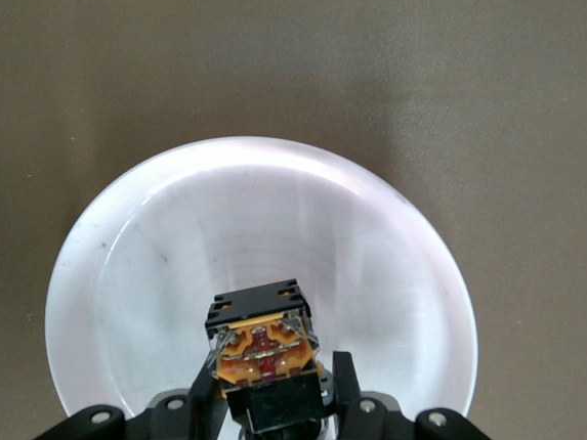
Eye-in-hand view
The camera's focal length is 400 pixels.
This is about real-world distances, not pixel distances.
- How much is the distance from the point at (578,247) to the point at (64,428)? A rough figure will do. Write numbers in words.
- Twenty centimetres
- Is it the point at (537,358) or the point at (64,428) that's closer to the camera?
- The point at (64,428)
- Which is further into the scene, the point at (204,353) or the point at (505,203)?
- The point at (204,353)
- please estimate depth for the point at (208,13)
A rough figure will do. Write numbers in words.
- Sixteen centimetres
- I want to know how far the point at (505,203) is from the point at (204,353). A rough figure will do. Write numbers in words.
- Fifteen centimetres
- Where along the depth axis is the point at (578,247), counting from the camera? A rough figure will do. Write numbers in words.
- Sixteen centimetres
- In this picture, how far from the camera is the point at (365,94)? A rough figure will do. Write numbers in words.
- Sixteen centimetres
